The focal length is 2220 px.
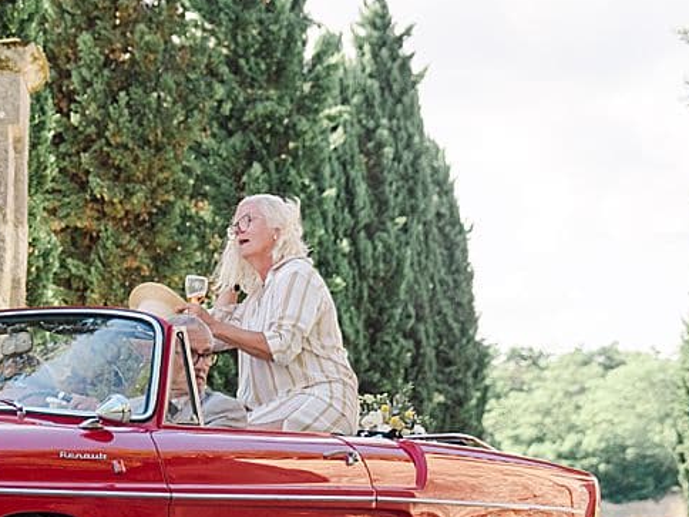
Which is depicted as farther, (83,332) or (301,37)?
(301,37)

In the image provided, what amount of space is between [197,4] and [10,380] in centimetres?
1812

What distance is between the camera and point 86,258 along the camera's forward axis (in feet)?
67.0

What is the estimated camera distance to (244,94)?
2463cm

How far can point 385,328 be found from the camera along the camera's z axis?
27426 mm

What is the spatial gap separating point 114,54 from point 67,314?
1358 cm

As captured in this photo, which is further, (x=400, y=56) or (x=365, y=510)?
(x=400, y=56)

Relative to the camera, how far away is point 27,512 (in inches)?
266

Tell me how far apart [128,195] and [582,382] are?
180 ft

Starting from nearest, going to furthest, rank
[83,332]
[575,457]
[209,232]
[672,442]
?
[83,332]
[209,232]
[672,442]
[575,457]

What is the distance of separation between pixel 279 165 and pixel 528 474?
16.1 metres

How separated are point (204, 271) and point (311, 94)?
503cm

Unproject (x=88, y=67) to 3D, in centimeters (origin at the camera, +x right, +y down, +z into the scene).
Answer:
(-238, -178, 2067)

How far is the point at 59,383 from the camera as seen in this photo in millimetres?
7384

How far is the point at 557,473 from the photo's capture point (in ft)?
29.8

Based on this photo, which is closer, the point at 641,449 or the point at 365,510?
the point at 365,510

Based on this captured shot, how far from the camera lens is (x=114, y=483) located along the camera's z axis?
697 cm

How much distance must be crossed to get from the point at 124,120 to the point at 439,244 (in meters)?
14.0

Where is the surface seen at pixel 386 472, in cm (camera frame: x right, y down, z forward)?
(15, 78, 809)

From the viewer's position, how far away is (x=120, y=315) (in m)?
7.53

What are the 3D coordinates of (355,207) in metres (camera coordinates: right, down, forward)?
(0.13, -0.65, 28.20)

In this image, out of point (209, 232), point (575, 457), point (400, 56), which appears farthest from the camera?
point (575, 457)

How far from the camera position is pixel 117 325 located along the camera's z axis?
7509 millimetres
